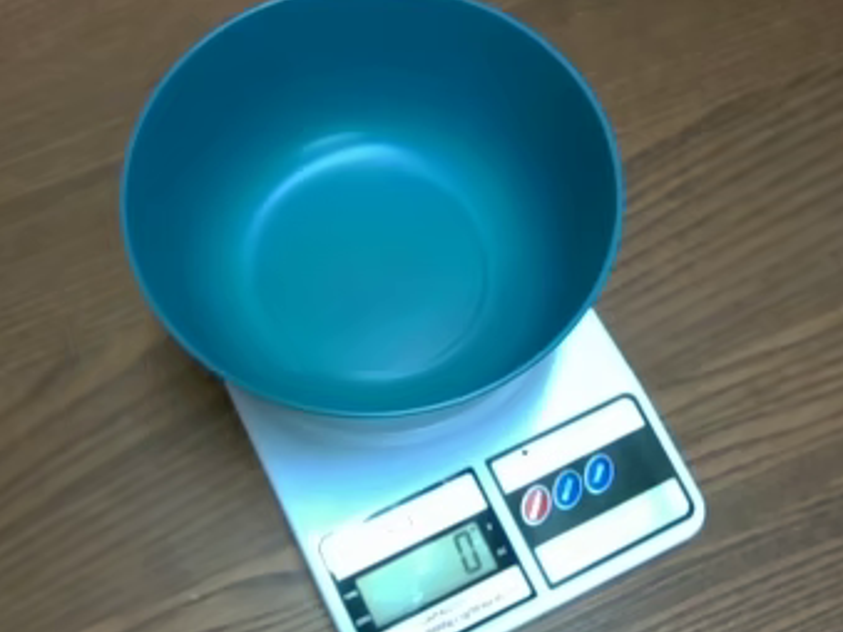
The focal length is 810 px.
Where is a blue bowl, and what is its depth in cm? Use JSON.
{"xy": [374, 195], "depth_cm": 33.8}
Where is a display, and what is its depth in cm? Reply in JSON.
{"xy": [446, 561], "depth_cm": 31.4}
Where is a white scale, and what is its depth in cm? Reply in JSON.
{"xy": [473, 508], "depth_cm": 31.9}
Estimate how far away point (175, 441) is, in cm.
34.9
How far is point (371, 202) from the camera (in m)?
0.337
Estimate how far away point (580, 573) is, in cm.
31.5
